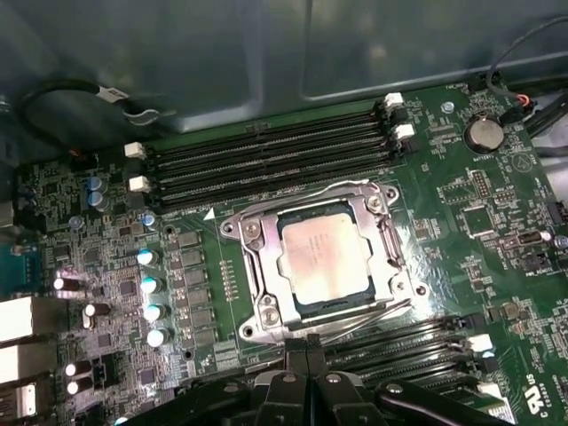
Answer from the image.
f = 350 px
Prompt: I'm trying to figure out if the cpu cover near [264, 285] or the surface at [363, 123] is closer to the camera. Which?
Response: The cpu cover near [264, 285].

Prompt: I'm trying to figure out if the surface at [532, 374] or the surface at [245, 23] is closer to the camera. Which?
Response: The surface at [245, 23].

Prompt: I'm trying to figure out if the surface at [165, 173] or the surface at [77, 52] is closer to the camera. Which?
Response: The surface at [77, 52].

Prompt: I'm trying to figure out if the surface at [286, 189] or the surface at [389, 29] is closer to the camera. Which?
Response: The surface at [389, 29].

Prompt: How far is the cpu cover near [264, 285] to the surface at [245, 23], in millimetres?
Response: 123 mm.

